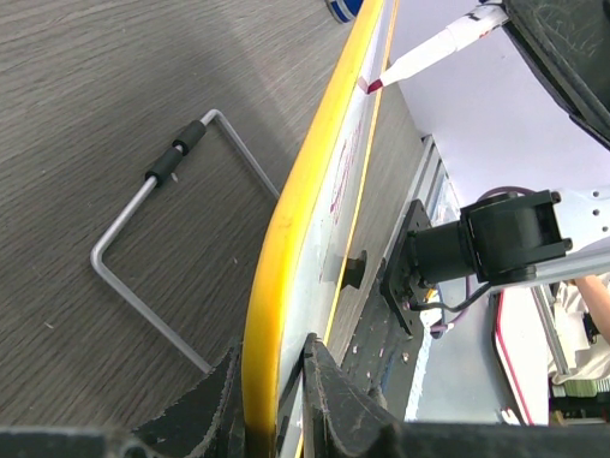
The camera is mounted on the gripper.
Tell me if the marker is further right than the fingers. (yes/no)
yes
